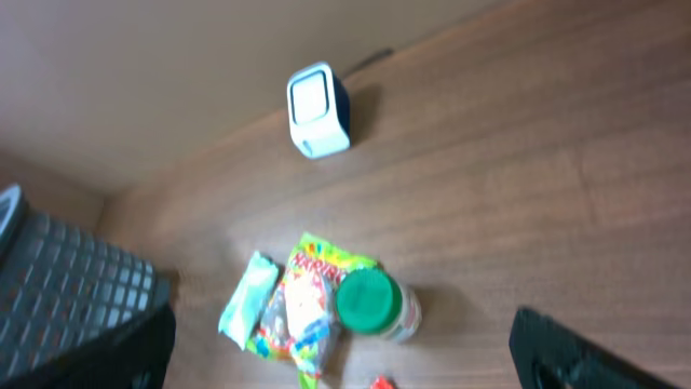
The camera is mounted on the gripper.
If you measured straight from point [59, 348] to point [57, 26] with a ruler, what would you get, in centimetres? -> 49.0 cm
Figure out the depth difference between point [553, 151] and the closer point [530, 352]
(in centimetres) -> 31.4 cm
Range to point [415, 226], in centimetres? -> 45.0 cm
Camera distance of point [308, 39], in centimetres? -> 59.8 cm
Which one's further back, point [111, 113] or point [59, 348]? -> point [111, 113]
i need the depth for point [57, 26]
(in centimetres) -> 55.4 cm
